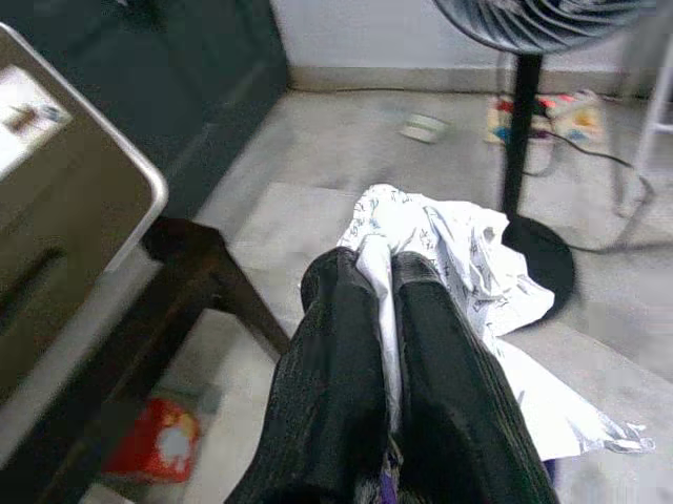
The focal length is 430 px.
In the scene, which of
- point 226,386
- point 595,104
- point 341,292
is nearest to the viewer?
point 341,292

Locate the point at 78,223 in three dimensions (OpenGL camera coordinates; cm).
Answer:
(-23.3, 2.5, -38.6)

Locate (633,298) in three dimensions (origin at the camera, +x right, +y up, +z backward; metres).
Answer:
(0.564, -0.092, -0.810)

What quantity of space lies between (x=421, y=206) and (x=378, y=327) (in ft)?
0.170

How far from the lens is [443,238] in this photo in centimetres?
11.0

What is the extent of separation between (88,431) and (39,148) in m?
0.275

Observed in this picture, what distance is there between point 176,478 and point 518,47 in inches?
33.17

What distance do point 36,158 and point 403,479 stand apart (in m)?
0.409

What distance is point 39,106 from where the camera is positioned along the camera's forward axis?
361mm

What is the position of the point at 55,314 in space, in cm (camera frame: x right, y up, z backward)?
(-24.3, -5.5, -37.0)

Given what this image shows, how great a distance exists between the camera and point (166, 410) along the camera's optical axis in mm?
751

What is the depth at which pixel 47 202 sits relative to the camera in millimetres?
365

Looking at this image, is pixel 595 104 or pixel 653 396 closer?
pixel 653 396

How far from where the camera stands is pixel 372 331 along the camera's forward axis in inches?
2.61

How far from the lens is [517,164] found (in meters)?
0.672

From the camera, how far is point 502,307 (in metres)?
0.114

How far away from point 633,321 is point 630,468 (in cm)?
25.9

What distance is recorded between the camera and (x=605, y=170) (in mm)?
973

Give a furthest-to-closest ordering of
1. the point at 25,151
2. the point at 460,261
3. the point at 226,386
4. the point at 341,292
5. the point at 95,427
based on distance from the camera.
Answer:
the point at 226,386 → the point at 95,427 → the point at 25,151 → the point at 460,261 → the point at 341,292

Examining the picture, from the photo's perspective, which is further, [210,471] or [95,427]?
[210,471]

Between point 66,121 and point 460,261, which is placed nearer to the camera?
point 460,261

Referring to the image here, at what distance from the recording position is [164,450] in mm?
727

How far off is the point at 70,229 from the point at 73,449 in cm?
21.4
